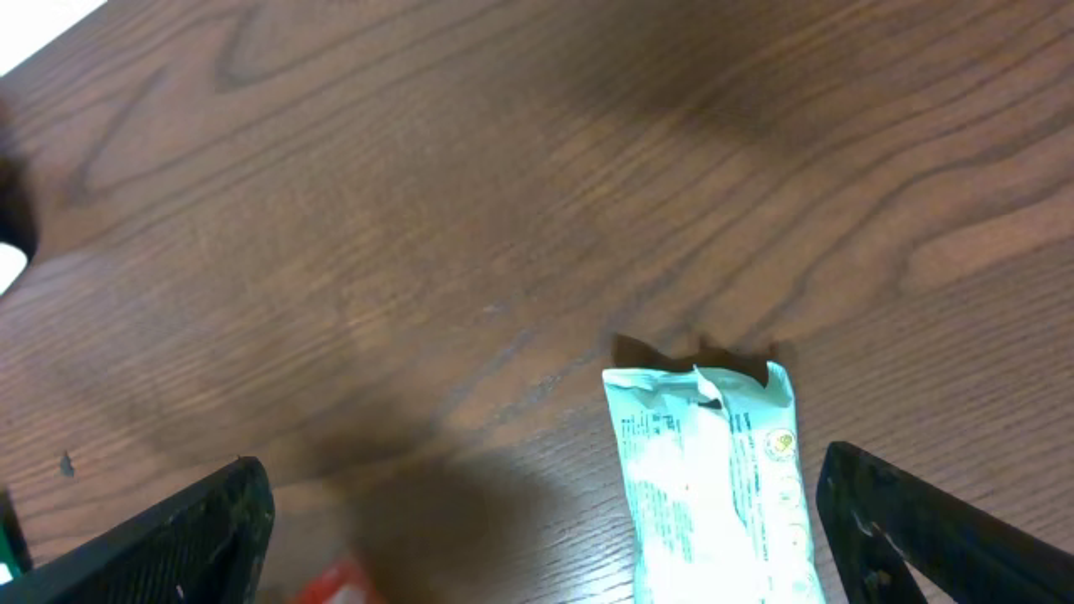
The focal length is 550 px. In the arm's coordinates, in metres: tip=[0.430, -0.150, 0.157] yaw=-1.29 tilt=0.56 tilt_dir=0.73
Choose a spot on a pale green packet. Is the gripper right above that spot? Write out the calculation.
Pale green packet: pixel (707, 428)
Going straight down, the gripper lands at: (621, 403)
Gap right in the image ≈ 0.035 m
Gap up in the image ≈ -0.008 m
Image right, in the arm's axes = (cos(yaw), sin(yaw)) = (cos(-1.29), sin(-1.29)) = (0.277, -0.961)
Image up, in the arm's axes = (-sin(yaw), cos(yaw)) = (0.961, 0.277)
Move = gap right × image right + gap up × image up = 0.035 × (0.277, -0.961) + (-0.008) × (0.961, 0.277) = (0.002, -0.036) m
Goal = tip + move = (0.430, -0.150) + (0.002, -0.036) = (0.432, -0.186) m
Length of the move = √(0.002² + (-0.036)²) = 0.036 m
Lined up (within 0.02 m)? 0.036 ≥ 0.02, so no
